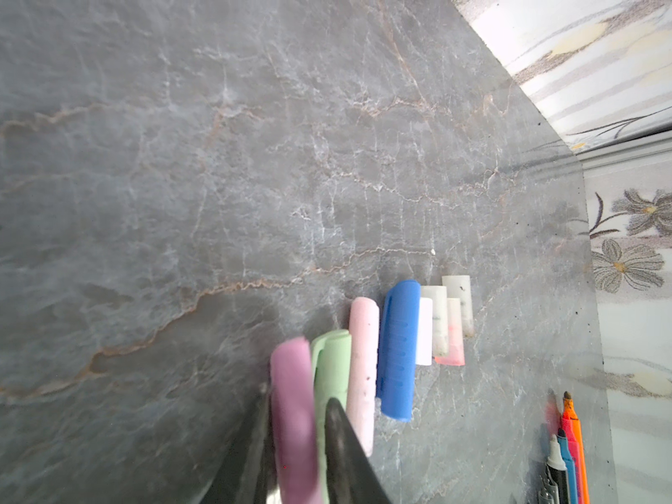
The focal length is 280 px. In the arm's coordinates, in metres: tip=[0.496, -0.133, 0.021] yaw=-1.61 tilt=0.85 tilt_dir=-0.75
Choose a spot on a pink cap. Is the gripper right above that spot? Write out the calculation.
Pink cap: pixel (292, 370)
Spot straight below the gripper: (292, 411)
Gap right in the picture ≈ 0.002 m
Gap up in the picture ≈ 0.011 m
Picture right, in the arm's axes = (cos(yaw), sin(yaw)) = (cos(-1.61), sin(-1.61)) = (-0.039, -0.999)
Picture up, in the arm's axes = (-sin(yaw), cos(yaw)) = (0.999, -0.039)
Move = gap right × picture right + gap up × picture up = 0.002 × (-0.039, -0.999) + 0.011 × (0.999, -0.039) = (0.011, -0.002) m
Target = tip + move = (0.496, -0.133) + (0.011, -0.002) = (0.507, -0.135) m
Distance to move = √(0.011² + (-0.002)²) = 0.011 m
Lined up (within 0.02 m)? 0.011 < 0.02, so yes
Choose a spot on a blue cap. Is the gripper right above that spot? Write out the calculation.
Blue cap: pixel (401, 307)
Spot straight below the gripper: (292, 411)
Gap right in the picture ≈ 0.062 m
Gap up in the picture ≈ 0.029 m
Picture right, in the arm's axes = (cos(yaw), sin(yaw)) = (cos(-1.61), sin(-1.61)) = (-0.039, -0.999)
Picture up, in the arm's axes = (-sin(yaw), cos(yaw)) = (0.999, -0.039)
Move = gap right × picture right + gap up × picture up = 0.062 × (-0.039, -0.999) + 0.029 × (0.999, -0.039) = (0.027, -0.063) m
Target = tip + move = (0.496, -0.133) + (0.027, -0.063) = (0.523, -0.196) m
Distance to move = √(0.027² + (-0.063)²) = 0.069 m
Lined up (within 0.02 m)? 0.069 ≥ 0.02, so no
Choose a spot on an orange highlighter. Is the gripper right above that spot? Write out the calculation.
Orange highlighter: pixel (569, 415)
Spot straight below the gripper: (292, 411)
Gap right in the picture ≈ 0.377 m
Gap up in the picture ≈ -0.090 m
Picture right, in the arm's axes = (cos(yaw), sin(yaw)) = (cos(-1.61), sin(-1.61)) = (-0.039, -0.999)
Picture up, in the arm's axes = (-sin(yaw), cos(yaw)) = (0.999, -0.039)
Move = gap right × picture right + gap up × picture up = 0.377 × (-0.039, -0.999) + (-0.090) × (0.999, -0.039) = (-0.105, -0.373) m
Target = tip + move = (0.496, -0.133) + (-0.105, -0.373) = (0.391, -0.506) m
Distance to move = √((-0.105)² + (-0.373)²) = 0.387 m
Lined up (within 0.02 m)? 0.387 ≥ 0.02, so no
